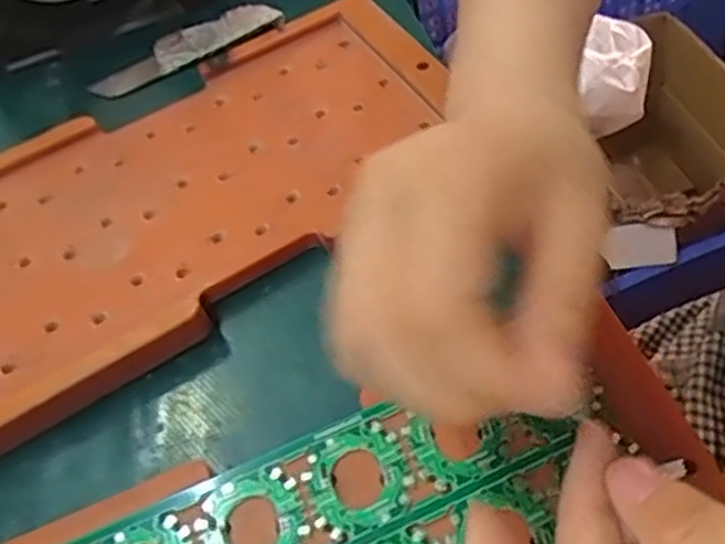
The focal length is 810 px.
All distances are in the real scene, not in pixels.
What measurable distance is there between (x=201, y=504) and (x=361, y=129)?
175mm

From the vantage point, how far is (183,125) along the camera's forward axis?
393mm

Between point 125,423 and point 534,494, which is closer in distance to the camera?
point 534,494

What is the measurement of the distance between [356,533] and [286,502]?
26mm

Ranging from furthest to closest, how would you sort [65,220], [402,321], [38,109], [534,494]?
[38,109], [65,220], [534,494], [402,321]

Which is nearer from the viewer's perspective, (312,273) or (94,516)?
(94,516)

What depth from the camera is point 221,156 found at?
374 millimetres

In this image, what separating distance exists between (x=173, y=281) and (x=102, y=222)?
5.2cm

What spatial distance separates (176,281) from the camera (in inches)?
13.24

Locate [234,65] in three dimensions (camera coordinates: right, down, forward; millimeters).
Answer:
(-61, -102, 409)

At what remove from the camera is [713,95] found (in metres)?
1.134

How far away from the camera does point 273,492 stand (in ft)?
0.891

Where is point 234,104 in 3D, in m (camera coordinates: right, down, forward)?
(-0.059, -0.080, 0.395)

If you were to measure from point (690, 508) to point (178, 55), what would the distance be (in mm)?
352

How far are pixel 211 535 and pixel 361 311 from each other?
0.119m

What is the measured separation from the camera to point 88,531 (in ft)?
0.916

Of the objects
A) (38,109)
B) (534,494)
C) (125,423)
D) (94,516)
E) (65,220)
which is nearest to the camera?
(534,494)

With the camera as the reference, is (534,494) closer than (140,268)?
Yes

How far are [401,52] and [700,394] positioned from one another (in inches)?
8.83

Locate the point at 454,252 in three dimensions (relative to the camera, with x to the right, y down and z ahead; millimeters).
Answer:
(21, -5, 184)

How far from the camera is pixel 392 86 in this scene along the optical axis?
383 mm

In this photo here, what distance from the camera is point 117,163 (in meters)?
0.385

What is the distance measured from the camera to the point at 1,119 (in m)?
0.445
